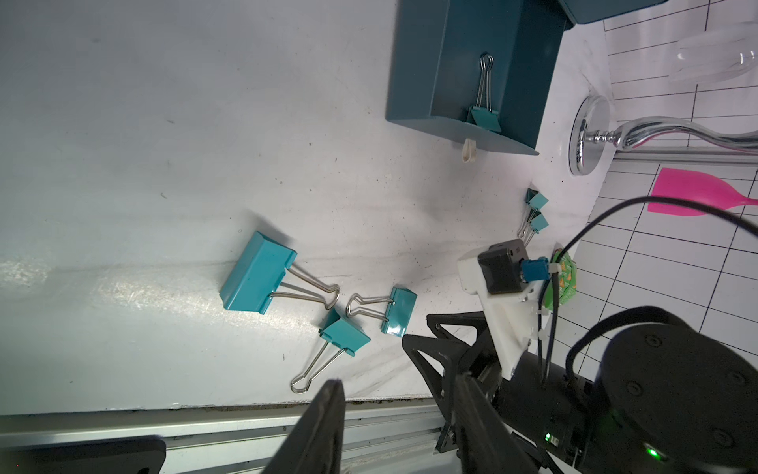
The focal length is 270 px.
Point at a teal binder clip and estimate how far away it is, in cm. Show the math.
Position in the image: (340, 333)
Edge pixels: (290, 388), (353, 322)
Size in the image = √((353 − 290)² + (388 − 322)²) = 91 px
Physical size ≈ 8.4 cm
Depth = focal length × physical size / size in the image = 270 × 8.4 / 91 = 24.9 cm
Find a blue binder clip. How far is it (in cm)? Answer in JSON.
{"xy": [401, 300], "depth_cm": 31.0}
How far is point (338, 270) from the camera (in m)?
0.26
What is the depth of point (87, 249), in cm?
14.7
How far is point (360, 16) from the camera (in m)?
0.21
